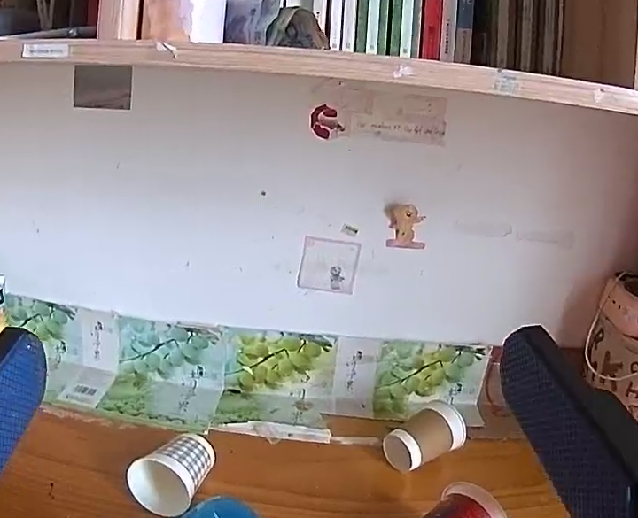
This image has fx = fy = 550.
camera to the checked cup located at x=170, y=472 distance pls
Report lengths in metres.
0.497 m
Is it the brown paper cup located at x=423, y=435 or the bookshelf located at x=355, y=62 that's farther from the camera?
The brown paper cup
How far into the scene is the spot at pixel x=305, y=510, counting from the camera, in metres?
0.545 m
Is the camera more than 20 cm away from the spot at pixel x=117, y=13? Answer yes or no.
Yes
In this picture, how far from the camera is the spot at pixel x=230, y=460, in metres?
0.613 m
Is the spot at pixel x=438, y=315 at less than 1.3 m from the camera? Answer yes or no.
Yes
